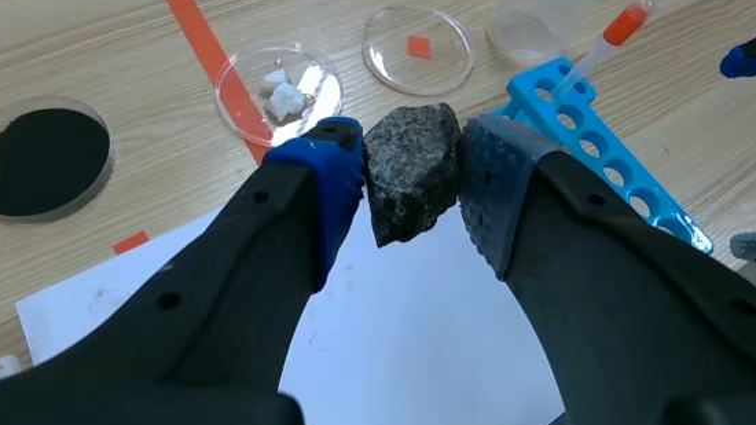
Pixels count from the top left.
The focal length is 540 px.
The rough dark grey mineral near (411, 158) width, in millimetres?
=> approximately 26 millimetres
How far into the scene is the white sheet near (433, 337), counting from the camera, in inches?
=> approximately 12.7 inches
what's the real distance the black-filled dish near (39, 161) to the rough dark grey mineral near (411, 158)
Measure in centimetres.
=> approximately 29.8 centimetres
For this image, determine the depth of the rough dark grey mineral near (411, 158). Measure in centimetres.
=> approximately 14.1 centimetres
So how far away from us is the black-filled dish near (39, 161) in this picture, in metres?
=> approximately 0.342 metres
